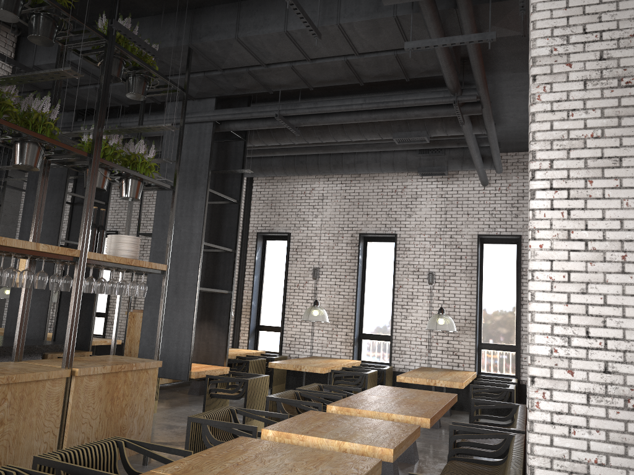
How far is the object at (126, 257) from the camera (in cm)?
565.1
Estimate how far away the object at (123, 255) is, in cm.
565.7
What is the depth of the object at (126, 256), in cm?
565.5
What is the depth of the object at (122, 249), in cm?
566.6
